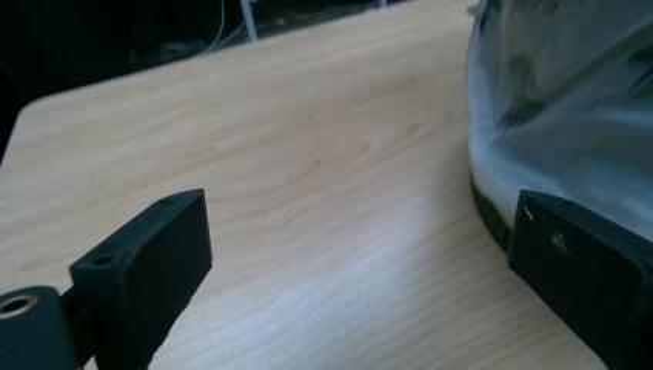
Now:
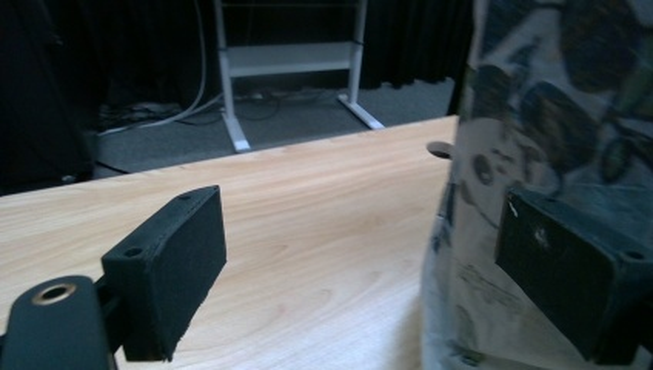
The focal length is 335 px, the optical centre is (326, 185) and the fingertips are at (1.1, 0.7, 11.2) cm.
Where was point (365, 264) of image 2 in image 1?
[403, 119]
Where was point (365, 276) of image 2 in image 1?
[404, 129]
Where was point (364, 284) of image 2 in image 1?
[402, 135]
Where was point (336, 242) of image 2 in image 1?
[370, 104]
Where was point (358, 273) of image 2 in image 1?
[394, 128]
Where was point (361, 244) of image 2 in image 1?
[396, 102]
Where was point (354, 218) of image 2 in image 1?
[389, 81]
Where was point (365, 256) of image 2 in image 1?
[402, 112]
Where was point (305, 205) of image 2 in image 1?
[335, 76]
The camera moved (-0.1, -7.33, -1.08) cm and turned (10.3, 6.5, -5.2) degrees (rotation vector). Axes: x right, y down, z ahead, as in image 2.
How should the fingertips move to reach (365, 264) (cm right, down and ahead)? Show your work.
Match in image 1: (403, 119)
Lens distortion: small
Corrected for the turn = (403, 119) rotated by (-10.3, -6.5, 5.2) degrees = (366, 186)
Shift in y = 186 − 264 = -78 px
Pixels from centre = 186 − 185 = 1 px
Depth = (focal length × move down − pixels from centre × move ahead) / shift = (335 × (-7.33) − 1 × (-1.08)) / (-78) = (-2455.55 − (-1.08)) / (-78) = -2454.47 / (-78) = 31.5 cm
Right of the camera ≈ 3.8 cm
Down from the camera ≈ 7.5 cm
Offset = (right, down, depth) − fingertips = (3.8, 7.5, 31.5) − (1.1, 0.7, 11.2) = (2.7, 6.8, 20.3) cm
Would closing now pinch that exact spot? no
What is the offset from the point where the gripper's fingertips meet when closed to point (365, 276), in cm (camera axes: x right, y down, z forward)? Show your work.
Match in image 1: (404, 129)
Lens distortion: small
Corrected for the turn = (404, 129) rotated by (-10.3, -6.5, 5.2) degrees = (366, 196)
Shift in y = 196 − 276 = -80 px
Pixels from centre = 196 − 185 = 11 px
Depth = (focal length × move down − pixels from centre × move ahead) / shift = (335 × (-7.33) − 11 × (-1.08)) / (-80) = (-2455.55 − (-11.88)) / (-80) = -2443.67 / (-80) = 30.5 cm
Right of the camera = (x − centre x) × depth / focal length = (365 − 326) × 30.5 / 335 = 3.6 cm
Down from the camera = (y − centre y) × depth / focal length = (276 − 185) × 30.5 / 335 = 8.3 cm
Offset = (right, down, depth) − fingertips = (3.6, 8.3, 30.5) − (1.1, 0.7, 11.2) = (2.5, 7.6, 19.3) cm
Would closing now pinch that exact spot? no
